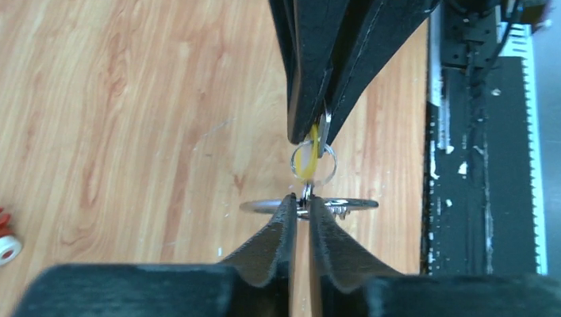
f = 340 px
- measured depth of pixel (432, 149): 15.1 in
- nearer item, pixel (529, 192) vs pixel (31, 68): pixel (529, 192)
- depth to pixel (160, 63): 16.5 in
- distance camera to pixel (499, 70): 15.7 in
- pixel (316, 82) depth: 4.7 in
